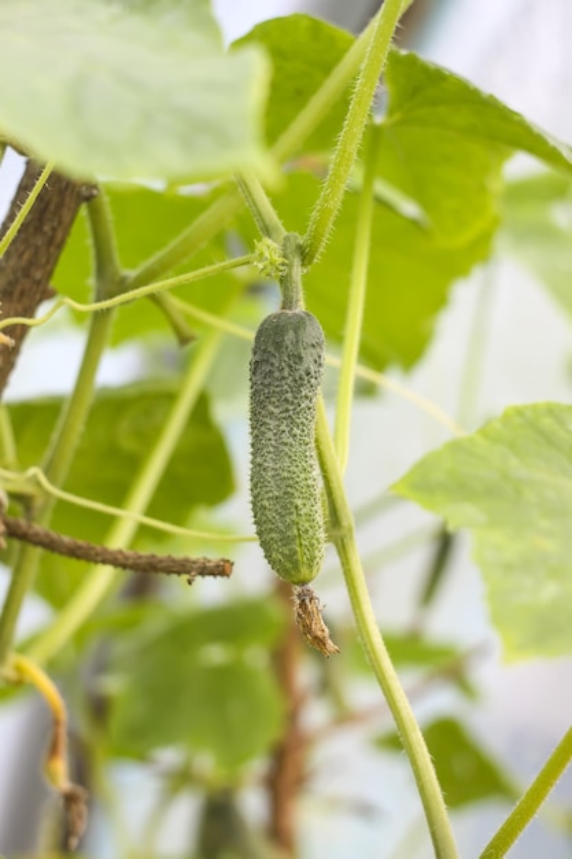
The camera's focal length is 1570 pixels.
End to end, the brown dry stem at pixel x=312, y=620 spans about 1.0 in.
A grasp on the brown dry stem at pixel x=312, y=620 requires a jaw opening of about 0.3 in.
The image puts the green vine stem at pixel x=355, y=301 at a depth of 24.8 in.
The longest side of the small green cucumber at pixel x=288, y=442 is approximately 3.4 in.
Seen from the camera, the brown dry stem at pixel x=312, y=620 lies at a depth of 20.0 in.
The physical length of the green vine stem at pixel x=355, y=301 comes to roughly 5.4 in.
